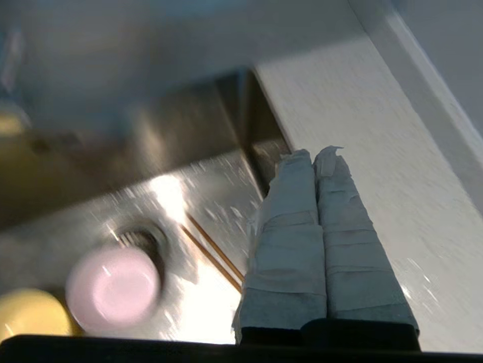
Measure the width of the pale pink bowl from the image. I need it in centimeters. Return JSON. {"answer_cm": 13.7}
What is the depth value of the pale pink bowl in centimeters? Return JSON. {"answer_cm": 46.9}
